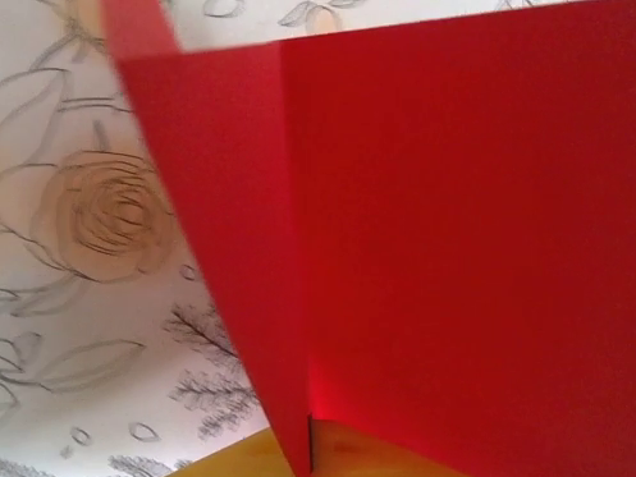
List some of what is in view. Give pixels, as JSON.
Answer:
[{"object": "paper", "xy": [476, 257]}]

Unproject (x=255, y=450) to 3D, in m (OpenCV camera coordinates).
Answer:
(-0.010, 0.033, 0.076)

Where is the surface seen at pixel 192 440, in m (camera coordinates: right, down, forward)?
(-0.030, 0.048, 0.115)

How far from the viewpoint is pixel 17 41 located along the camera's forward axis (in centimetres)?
8.5

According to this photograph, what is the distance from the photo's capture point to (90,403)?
101 mm

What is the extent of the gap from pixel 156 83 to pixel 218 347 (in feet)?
0.194

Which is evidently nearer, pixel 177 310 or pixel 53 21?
pixel 53 21

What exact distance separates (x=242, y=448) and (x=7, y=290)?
0.053 metres

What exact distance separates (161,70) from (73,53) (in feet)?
0.053

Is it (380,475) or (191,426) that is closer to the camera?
(380,475)

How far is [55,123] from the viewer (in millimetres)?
90

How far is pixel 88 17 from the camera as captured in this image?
9.1cm

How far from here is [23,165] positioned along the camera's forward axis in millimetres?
88

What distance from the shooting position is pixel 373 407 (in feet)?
0.381

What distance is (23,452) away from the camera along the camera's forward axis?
0.094 m

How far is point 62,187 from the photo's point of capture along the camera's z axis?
92mm

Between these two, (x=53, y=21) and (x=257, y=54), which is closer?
(x=53, y=21)

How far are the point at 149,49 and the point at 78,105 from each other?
18 mm
